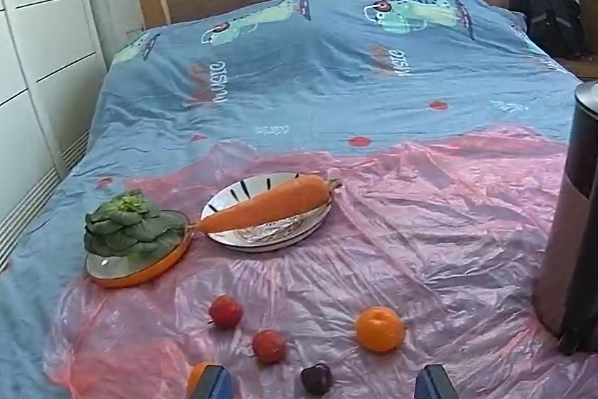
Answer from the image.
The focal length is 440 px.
Sliding the small orange at <378, 327> away from the red fruit at <224, 311>? Push it left or right, as the camera sees it?
Answer: Right.
Relative to the small orange at <378, 327>, does the carrot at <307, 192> belong to the foreground or the background of the shot?
Answer: The background.
If rows were numbered upward starting from the bottom edge, which of the small orange at <378, 327> or the carrot would be in a lower-numbered row?
Answer: The small orange.
Under the rule 'ignore the small orange at <378, 327> unless it is the farther of it and the carrot from the lens', is the small orange at <378, 327> ignored?
Answer: Yes.
If the arm picks up the small orange at <378, 327> and sets it down on the red fruit at <224, 311>, is its sideways motion in the image leftward?
Answer: Yes.
